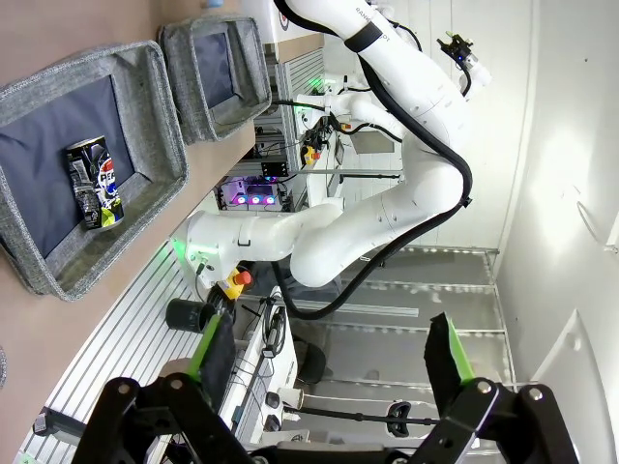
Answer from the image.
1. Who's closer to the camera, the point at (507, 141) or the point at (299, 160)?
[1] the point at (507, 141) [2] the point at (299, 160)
[2] the point at (299, 160)
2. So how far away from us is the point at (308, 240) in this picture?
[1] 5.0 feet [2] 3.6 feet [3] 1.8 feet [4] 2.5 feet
[4] 2.5 feet
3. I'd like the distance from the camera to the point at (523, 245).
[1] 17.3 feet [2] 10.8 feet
[2] 10.8 feet
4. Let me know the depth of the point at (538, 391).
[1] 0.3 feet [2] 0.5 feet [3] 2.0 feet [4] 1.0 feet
[1] 0.3 feet
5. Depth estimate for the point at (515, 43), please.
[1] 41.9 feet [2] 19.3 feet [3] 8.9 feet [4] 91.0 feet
[3] 8.9 feet
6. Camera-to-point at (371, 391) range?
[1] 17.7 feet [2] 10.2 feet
[2] 10.2 feet
